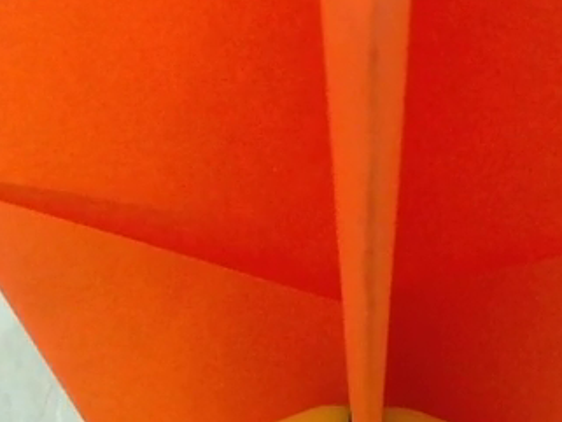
Q1. At what distance from the camera does pixel (368, 400) appear in centimeters? Format: JSON
A1. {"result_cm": 6.9}

Q2. Can you tell if pixel (42, 58) is more than 20 cm away from the camera? Format: JSON
A2. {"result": false}

Q3. Estimate the camera's range to pixel (230, 310). Use centimeters. Format: JSON
A3. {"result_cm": 9.3}

Q4. distance pixel (42, 58) and pixel (74, 207)
Use centimeters. Format: JSON
A4. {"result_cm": 2.0}

Q5. what is distance of pixel (133, 70) to the camera
Use centimeters. Format: JSON
A5. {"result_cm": 9.1}

Q6. Let me know the depth of pixel (74, 207). Use centimeters. Format: JSON
A6. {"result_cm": 9.3}

Q7. How far does the camera sit from pixel (284, 84) in centimeters? Format: JSON
A7. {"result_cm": 8.9}

Q8. I'd like the distance from the camera to pixel (240, 154). Use centimeters. Format: JSON
A8. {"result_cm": 9.0}

